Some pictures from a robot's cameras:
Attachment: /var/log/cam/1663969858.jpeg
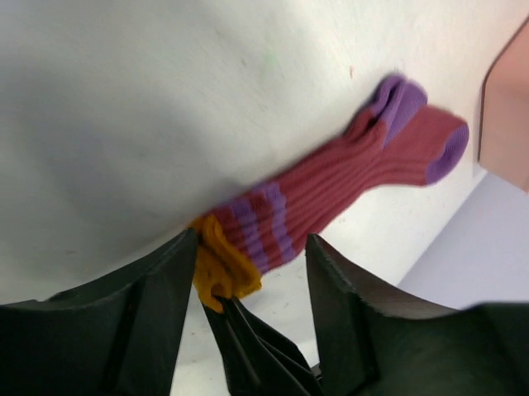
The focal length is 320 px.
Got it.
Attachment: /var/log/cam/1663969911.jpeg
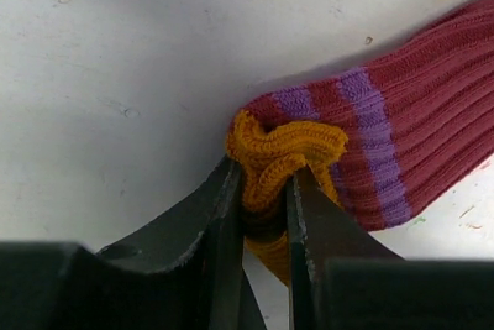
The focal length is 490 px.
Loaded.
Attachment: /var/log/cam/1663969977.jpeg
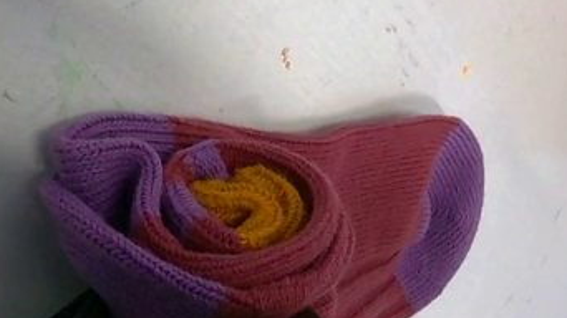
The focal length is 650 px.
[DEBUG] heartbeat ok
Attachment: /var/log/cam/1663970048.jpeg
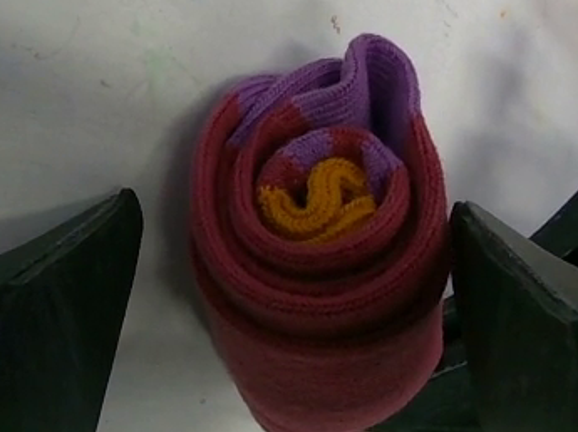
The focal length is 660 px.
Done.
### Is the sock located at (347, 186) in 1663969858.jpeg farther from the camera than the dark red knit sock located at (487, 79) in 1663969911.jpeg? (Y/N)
Y.

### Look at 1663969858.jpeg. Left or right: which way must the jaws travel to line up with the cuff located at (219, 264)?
left

